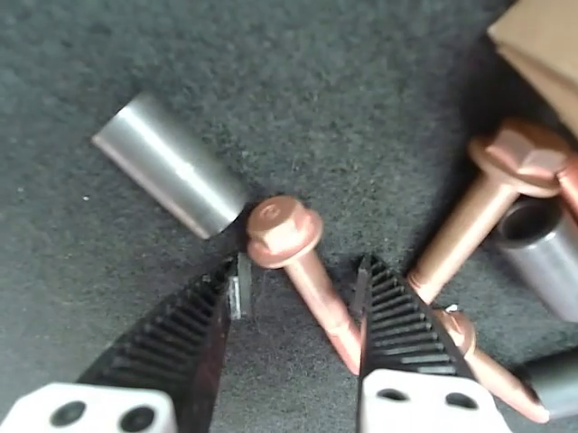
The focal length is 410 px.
Tell me if the copper bolt @ (283, 234) is farther away than pixel (17, 315). True or false?
Answer:
false
Tell me if pixel (162, 73) is farther away than pixel (384, 253). True or false?
Answer:
false
Tell me if pixel (462, 152) is farther away than pixel (80, 184). True or false?
Answer:
false
Please give distance of pixel (52, 62) from the copper bolt @ (283, 234).
Answer:
About 65 millimetres.
what depth is pixel (52, 62) at
Answer:
Maybe 93 millimetres.
How far away from the viewer does pixel (434, 152) sit?
Answer:
Estimated at 91 millimetres.
how far pixel (384, 253) from pixel (162, 73)
Answer:
roughly 70 millimetres
